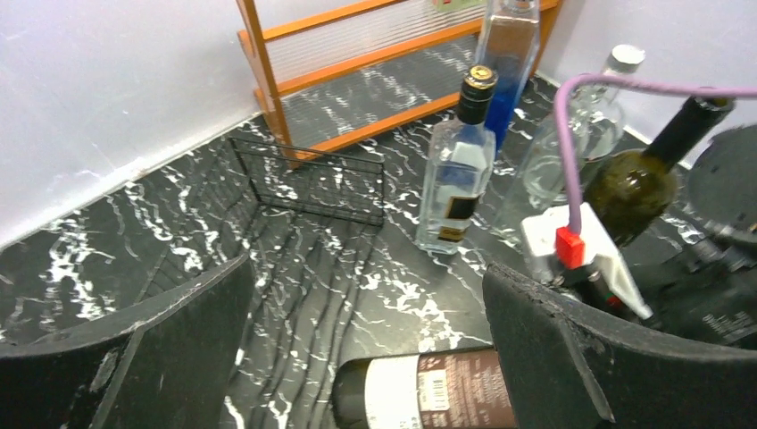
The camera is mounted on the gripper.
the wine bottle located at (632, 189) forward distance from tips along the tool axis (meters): 0.171
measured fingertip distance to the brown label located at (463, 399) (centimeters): 21.3
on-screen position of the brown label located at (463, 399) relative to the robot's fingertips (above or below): below
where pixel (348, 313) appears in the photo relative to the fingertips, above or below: below
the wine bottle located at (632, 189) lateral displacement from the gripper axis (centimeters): right by 25.0
